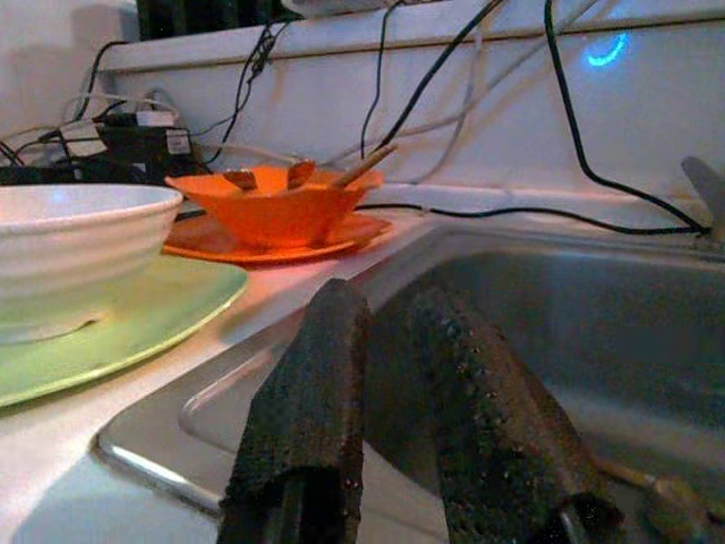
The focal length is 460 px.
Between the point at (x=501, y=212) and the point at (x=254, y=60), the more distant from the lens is the point at (x=254, y=60).
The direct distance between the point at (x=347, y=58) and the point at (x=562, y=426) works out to 58.2 cm.
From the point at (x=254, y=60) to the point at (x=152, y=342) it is 51.2 cm.
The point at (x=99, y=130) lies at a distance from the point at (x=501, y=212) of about 56.9 cm.
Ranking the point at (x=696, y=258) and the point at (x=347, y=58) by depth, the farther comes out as the point at (x=347, y=58).
